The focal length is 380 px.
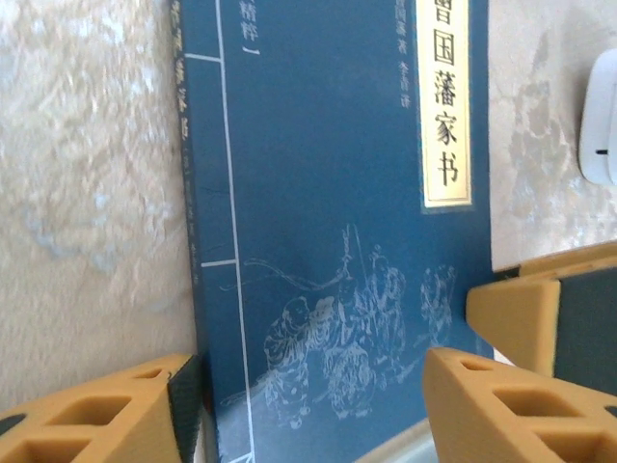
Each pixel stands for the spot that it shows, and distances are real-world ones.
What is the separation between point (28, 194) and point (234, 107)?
0.050 metres

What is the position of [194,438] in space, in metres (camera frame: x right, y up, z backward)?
(-0.026, -0.050, -0.089)

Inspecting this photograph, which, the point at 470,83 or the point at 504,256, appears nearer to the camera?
the point at 470,83

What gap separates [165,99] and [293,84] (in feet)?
0.114

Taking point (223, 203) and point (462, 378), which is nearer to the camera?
point (462, 378)

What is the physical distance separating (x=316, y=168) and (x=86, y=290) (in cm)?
6.7

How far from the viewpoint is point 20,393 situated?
0.076 m

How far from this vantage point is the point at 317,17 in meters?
0.110

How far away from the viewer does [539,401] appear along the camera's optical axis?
70 millimetres

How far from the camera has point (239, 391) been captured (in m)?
0.097

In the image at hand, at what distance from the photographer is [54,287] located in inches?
3.15

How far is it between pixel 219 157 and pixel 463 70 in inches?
4.44

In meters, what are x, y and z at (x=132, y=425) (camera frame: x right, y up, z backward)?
(-0.028, -0.032, -0.061)

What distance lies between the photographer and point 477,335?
157 millimetres

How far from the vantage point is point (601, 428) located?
0.057m

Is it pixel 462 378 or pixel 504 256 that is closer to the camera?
pixel 462 378

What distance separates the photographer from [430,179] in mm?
139

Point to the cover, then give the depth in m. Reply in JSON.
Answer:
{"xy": [328, 194], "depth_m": 0.112}
